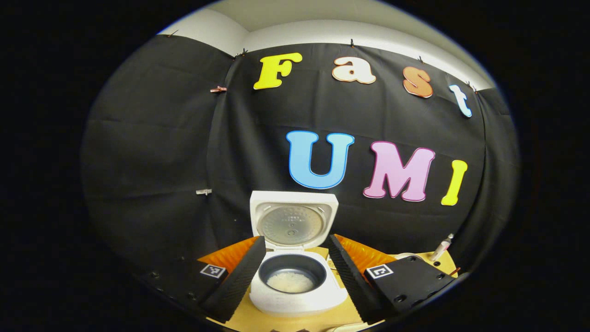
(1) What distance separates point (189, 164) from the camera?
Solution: 68.0 cm
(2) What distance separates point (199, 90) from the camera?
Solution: 61.4 cm
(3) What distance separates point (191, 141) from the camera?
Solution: 67.4 cm
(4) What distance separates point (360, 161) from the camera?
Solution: 61.1 cm
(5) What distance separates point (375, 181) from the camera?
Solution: 59.1 cm
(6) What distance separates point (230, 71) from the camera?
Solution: 74.0 cm
